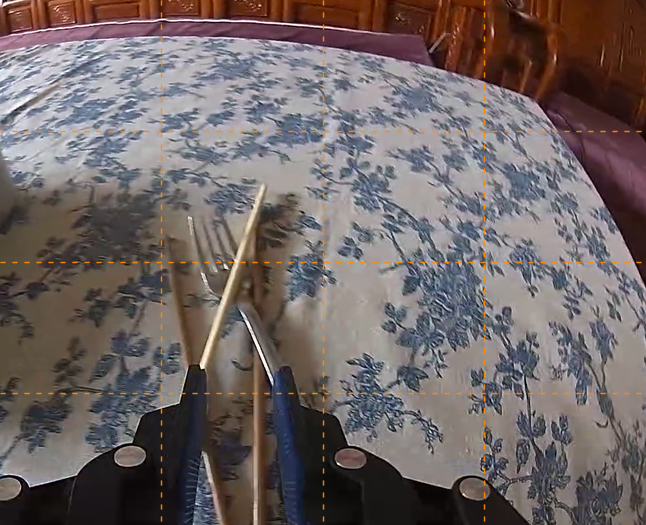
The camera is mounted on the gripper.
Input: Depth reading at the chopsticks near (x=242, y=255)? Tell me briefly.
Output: Approximately 23.9 centimeters.
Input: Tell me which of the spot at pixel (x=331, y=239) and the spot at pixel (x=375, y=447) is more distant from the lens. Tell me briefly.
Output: The spot at pixel (x=331, y=239), it's more distant.
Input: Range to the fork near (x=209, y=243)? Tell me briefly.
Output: The fork near (x=209, y=243) sits about 25.3 centimeters away.
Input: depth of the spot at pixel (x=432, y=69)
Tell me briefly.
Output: About 56.7 centimeters from the camera.
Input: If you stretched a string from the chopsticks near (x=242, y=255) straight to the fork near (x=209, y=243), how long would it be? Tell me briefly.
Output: Somewhere around 3.0 centimeters.
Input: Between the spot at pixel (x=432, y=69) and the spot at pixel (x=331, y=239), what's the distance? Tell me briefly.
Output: Approximately 44.3 centimeters.
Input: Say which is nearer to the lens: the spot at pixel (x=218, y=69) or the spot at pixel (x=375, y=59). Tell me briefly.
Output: That's the spot at pixel (x=218, y=69).
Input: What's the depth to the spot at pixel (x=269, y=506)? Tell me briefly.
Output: Maybe 15.3 centimeters.
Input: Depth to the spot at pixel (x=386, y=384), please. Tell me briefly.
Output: Its depth is about 20.4 centimeters.
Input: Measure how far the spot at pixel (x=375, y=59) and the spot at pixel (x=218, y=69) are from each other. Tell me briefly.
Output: I get 23.9 centimeters.
